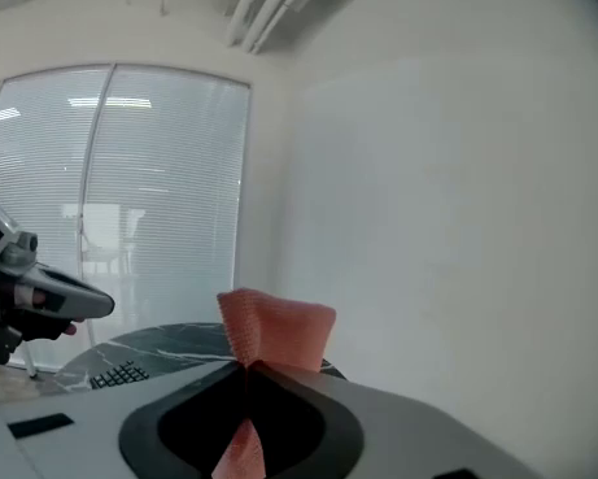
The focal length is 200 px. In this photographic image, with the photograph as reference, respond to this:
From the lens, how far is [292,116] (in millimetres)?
1398

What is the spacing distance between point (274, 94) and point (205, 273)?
5.138ft

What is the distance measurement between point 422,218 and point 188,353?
87.4 centimetres

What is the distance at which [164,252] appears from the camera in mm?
1098

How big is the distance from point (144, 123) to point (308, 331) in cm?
160.7

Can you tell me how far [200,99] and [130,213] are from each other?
0.98 metres

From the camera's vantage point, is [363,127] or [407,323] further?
[363,127]

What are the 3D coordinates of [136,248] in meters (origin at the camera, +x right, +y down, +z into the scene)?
(-1.039, 0.032, 0.996)

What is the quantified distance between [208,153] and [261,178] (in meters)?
0.43

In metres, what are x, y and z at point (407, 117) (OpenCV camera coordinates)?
(0.427, -0.463, 0.682)

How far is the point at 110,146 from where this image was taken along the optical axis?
87.7 centimetres

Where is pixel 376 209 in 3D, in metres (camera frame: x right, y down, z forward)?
(0.316, -0.123, 0.804)

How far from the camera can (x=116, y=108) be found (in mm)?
873

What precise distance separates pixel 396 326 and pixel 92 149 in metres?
1.92

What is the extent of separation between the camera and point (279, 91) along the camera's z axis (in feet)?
4.96

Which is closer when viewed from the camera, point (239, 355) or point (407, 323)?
point (239, 355)

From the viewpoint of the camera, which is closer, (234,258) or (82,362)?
(82,362)

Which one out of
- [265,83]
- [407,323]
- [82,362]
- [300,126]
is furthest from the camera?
[265,83]

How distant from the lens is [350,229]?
0.91 meters

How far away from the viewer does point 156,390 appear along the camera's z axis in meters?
0.05

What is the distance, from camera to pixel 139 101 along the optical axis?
0.96 m

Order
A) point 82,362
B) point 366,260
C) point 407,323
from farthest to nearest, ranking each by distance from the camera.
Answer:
1. point 366,260
2. point 407,323
3. point 82,362

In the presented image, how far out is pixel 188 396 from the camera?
51 millimetres
